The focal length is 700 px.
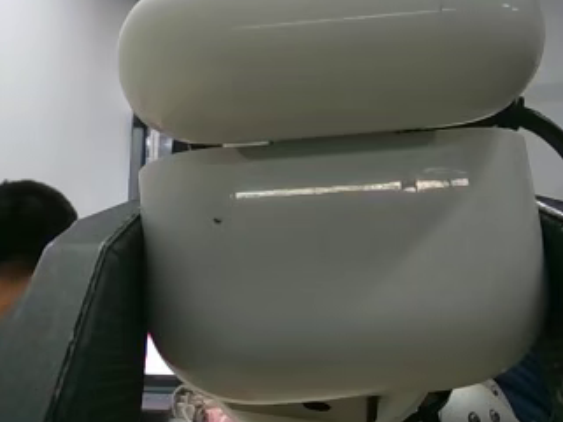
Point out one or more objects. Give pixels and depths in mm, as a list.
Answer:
- lid (330, 44): 80 mm
- case (334, 251): 87 mm

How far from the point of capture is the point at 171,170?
3.58 inches

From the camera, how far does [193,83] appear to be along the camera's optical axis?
0.269 feet

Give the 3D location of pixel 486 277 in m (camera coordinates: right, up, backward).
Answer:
(0.025, -0.008, -0.086)

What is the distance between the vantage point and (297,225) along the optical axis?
88mm

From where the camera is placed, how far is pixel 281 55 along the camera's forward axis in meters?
0.081

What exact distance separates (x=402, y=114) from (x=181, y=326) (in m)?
0.038

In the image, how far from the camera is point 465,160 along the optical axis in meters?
0.089

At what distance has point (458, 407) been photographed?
10.14 inches

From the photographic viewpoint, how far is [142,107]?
0.085 m

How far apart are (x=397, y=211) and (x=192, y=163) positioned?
2.7 centimetres

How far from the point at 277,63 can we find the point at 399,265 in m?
0.029

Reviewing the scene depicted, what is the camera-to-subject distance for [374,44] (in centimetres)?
8.0

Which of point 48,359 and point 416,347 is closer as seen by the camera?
point 48,359

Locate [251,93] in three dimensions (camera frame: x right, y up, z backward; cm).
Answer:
(-0.4, 1.4, -8.3)

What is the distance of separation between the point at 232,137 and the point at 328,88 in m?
0.014
